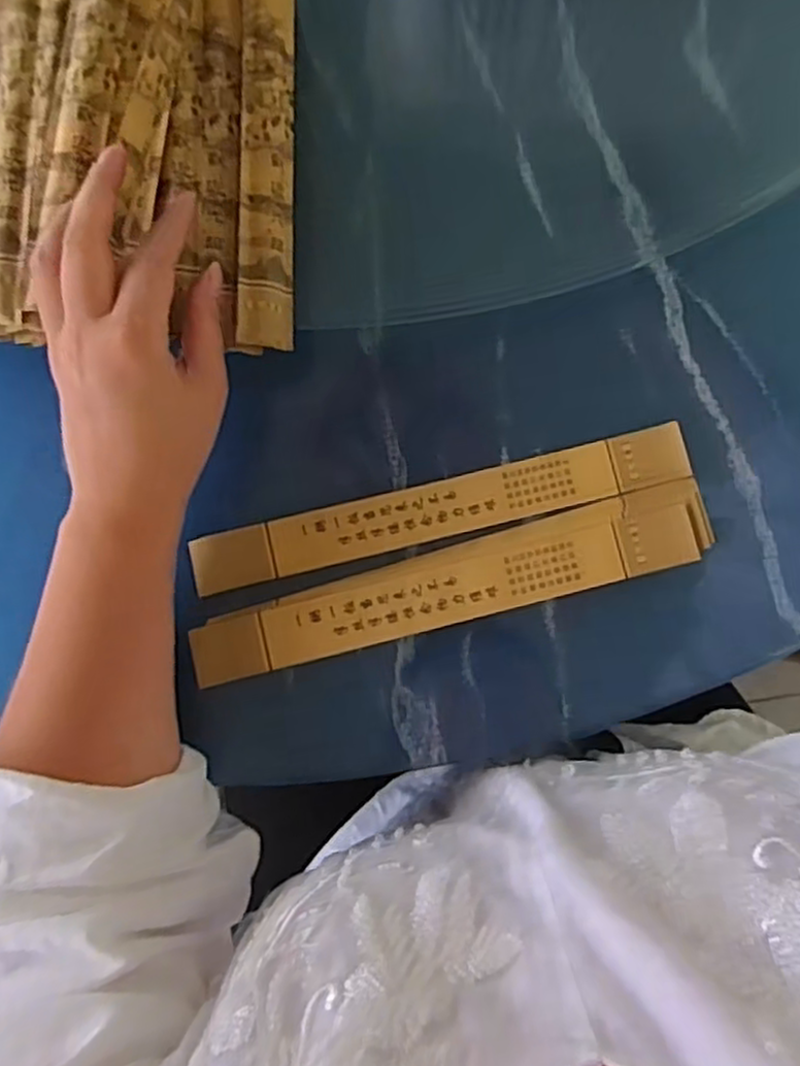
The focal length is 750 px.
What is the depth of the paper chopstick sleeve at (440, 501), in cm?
39.9
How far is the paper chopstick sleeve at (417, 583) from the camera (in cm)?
39.2
